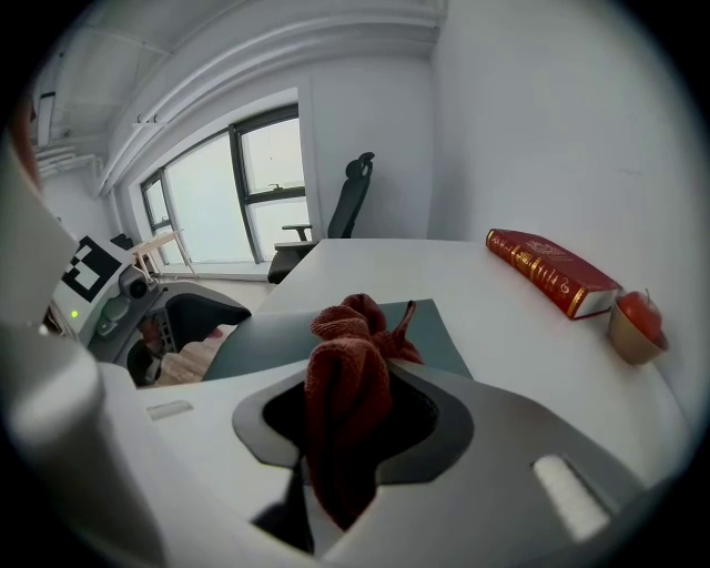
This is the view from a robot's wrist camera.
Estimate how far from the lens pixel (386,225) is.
roughly 4.8 ft
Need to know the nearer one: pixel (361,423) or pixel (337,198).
pixel (361,423)
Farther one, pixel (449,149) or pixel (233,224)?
pixel (233,224)
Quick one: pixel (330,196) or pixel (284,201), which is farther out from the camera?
pixel (284,201)
